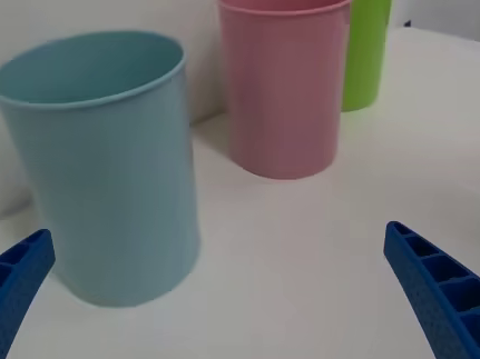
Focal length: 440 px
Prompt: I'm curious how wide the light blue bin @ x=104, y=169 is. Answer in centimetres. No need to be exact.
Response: The light blue bin @ x=104, y=169: about 14 centimetres.

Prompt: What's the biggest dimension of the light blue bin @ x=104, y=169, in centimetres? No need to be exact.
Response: It's 26 centimetres long.

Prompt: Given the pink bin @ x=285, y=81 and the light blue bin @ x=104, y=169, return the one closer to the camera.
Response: The light blue bin is nearer the lens.

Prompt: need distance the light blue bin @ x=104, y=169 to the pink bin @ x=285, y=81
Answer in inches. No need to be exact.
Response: Straight line: 10 inches.

